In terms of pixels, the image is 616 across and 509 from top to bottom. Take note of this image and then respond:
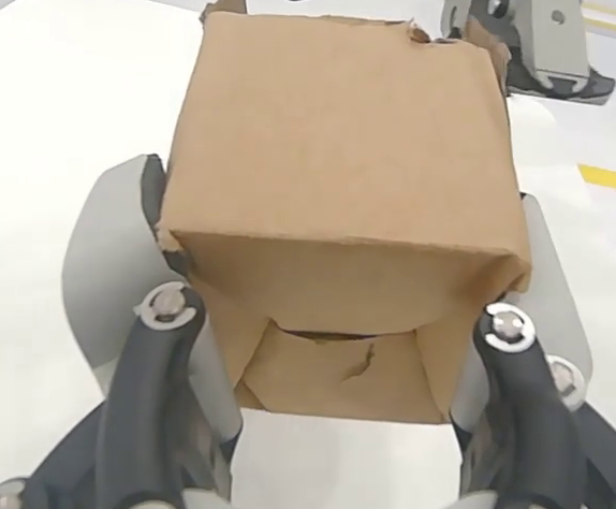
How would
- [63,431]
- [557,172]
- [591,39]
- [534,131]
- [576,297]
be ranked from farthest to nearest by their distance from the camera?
[591,39], [534,131], [557,172], [576,297], [63,431]

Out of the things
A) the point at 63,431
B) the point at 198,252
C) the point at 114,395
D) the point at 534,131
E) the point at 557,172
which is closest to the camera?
the point at 114,395

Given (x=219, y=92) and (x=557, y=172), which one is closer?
(x=219, y=92)

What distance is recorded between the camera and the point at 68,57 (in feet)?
1.494

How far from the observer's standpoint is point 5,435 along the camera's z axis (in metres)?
0.238

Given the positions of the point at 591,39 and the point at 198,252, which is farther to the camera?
the point at 591,39

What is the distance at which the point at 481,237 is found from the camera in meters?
0.094

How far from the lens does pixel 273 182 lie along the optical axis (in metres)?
0.099

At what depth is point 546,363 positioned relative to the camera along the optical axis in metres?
0.083

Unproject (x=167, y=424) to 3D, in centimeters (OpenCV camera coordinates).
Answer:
(-2.0, 2.4, 7.8)

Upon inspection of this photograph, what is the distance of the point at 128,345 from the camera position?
0.277ft

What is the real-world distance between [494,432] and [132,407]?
0.182ft

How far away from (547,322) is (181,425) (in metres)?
0.067

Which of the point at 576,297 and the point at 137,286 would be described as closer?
the point at 137,286

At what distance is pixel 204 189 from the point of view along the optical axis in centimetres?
9.9

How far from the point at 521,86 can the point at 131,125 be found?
317 millimetres

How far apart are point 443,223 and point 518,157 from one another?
17.19 inches

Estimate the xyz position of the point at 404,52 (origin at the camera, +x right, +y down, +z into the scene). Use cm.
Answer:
(2.3, -4.8, 11.8)

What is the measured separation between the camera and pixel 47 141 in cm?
37.7

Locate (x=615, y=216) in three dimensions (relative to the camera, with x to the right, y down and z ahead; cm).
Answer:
(94.6, -11.2, 150.4)

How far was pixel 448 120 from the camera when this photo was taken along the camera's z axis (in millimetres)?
108
